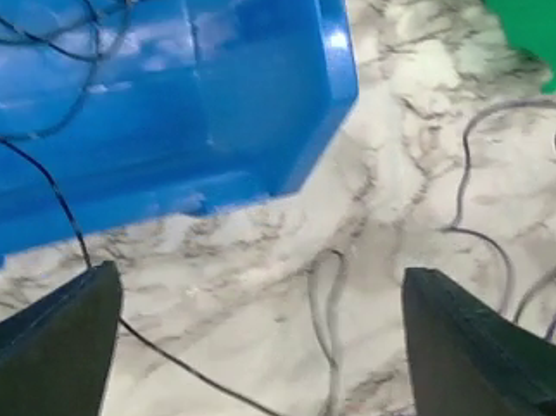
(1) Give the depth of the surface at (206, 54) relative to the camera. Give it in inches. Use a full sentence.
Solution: From the lens, the surface at (206, 54) is about 11.3in away.
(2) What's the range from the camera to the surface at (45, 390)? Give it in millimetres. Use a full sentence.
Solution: The distance between the lens and the surface at (45, 390) is 101mm.
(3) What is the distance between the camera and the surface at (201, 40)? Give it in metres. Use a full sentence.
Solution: The surface at (201, 40) appears at a camera distance of 0.290m.
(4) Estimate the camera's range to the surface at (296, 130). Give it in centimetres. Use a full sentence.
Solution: Looking through the camera, the surface at (296, 130) is about 23.4cm away.
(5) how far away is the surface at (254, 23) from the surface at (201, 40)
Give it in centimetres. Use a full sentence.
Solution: The surface at (254, 23) lies at a distance from the surface at (201, 40) of about 5.6cm.
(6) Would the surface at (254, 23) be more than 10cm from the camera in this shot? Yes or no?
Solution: Yes.
